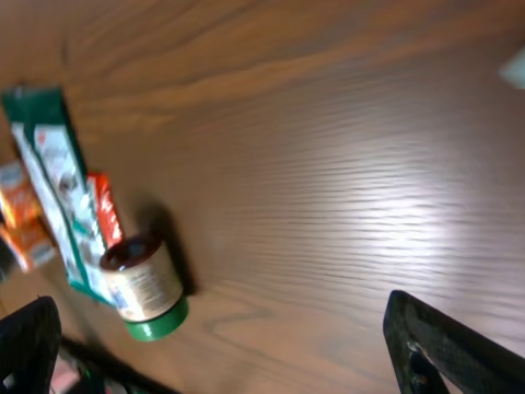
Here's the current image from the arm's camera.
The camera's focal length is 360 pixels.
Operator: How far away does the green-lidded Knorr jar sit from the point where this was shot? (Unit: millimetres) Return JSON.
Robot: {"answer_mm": 324}
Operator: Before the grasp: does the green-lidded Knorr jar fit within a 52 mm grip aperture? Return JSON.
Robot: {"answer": false}
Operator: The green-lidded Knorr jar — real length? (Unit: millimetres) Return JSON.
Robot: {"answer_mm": 100}
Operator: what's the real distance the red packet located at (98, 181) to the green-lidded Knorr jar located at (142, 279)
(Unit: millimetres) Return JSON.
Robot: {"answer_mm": 121}
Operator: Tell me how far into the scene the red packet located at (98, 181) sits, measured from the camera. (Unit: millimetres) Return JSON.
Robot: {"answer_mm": 378}
